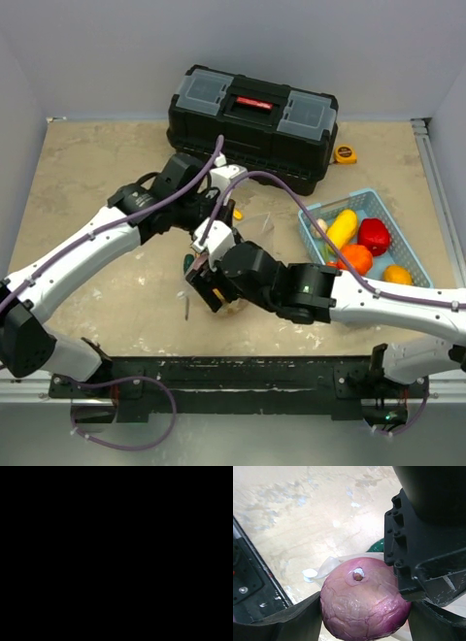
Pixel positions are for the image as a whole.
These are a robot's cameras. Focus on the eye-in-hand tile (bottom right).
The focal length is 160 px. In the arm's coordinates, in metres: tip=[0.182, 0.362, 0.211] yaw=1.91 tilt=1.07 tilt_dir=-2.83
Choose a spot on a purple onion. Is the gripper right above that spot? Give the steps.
Purple onion: at (360, 590)
Spot straight below the gripper: (365, 594)
Gap right in the image ≈ -0.004 m
Gap up in the image ≈ -0.001 m
Image right, in the arm's axes = (cos(yaw), sin(yaw)) = (cos(1.91), sin(1.91)) = (-0.333, 0.943)
Image up, in the arm's axes = (-sin(yaw), cos(yaw)) = (-0.943, -0.333)
Move = gap right × image right + gap up × image up = -0.004 × (-0.333, 0.943) + (-0.001) × (-0.943, -0.333) = (0.002, -0.003) m
New position = tip + move = (0.182, 0.362) + (0.002, -0.003) = (0.184, 0.359) m
Distance to move = √(0.002² + (-0.003)²) = 0.004 m
Lined up (within 0.02 m)? 0.004 < 0.02, so yes
